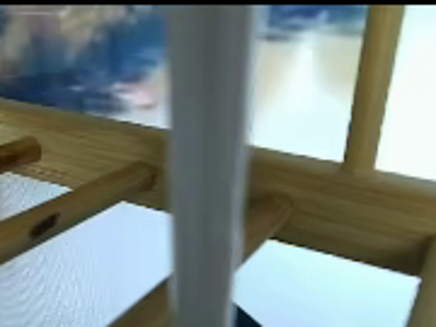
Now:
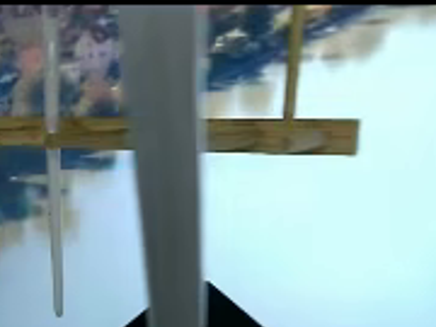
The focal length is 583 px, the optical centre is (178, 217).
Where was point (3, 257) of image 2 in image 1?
out of view
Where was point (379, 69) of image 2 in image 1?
out of view
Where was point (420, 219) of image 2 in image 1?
out of view
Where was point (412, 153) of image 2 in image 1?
out of view
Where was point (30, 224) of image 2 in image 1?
out of view
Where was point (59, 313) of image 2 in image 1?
out of view
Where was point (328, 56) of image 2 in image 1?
out of view
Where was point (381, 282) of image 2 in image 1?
out of view
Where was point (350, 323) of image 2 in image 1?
out of view
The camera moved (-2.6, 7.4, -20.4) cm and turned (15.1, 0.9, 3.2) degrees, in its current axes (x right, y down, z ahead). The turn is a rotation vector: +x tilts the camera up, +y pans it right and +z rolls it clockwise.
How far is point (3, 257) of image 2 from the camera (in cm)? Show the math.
Same point in image 1: out of view, so can't triangulate
Estimated depth ~ 44.9 cm
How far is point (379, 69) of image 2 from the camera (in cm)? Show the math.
Same point in image 1: out of view, so can't triangulate
Estimated depth ~ 32.4 cm
